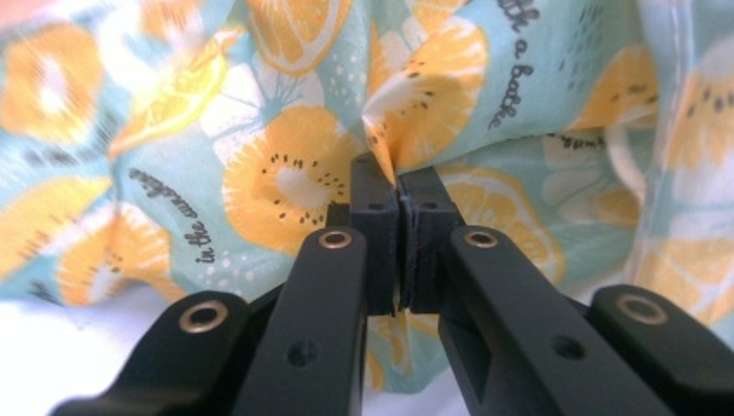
> In this image, which is closer: the cloth at [276, 174] or the point at [501, 136]? Answer in a sentence.
It's the point at [501, 136].
> What's the depth of the point at [201, 234] in this frame? Tell me briefly.
Looks like 12.4 cm.
> What's the camera depth reading for the point at [59, 127]? Tell me briefly.
13.6 cm from the camera.
